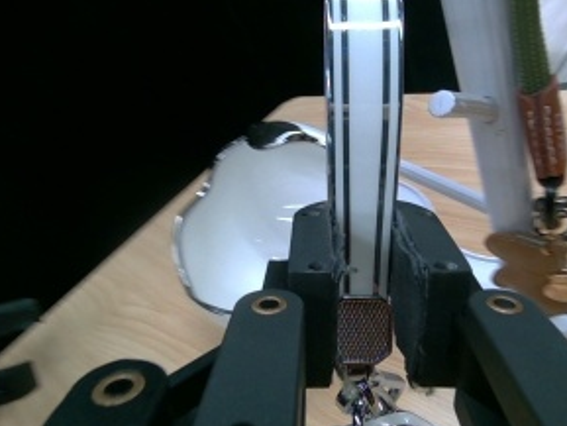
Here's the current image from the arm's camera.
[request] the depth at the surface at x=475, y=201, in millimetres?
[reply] I'd estimate 182 millimetres.
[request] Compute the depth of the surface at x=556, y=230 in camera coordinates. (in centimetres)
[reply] Approximately 16.1 centimetres.
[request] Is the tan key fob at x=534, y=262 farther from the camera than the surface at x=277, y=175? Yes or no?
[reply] No.
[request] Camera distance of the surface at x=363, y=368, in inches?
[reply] Estimated at 3.8 inches.
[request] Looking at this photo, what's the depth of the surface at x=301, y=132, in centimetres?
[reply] I'd say 23.9 centimetres.
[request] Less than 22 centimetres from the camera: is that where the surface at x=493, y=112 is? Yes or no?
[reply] Yes.
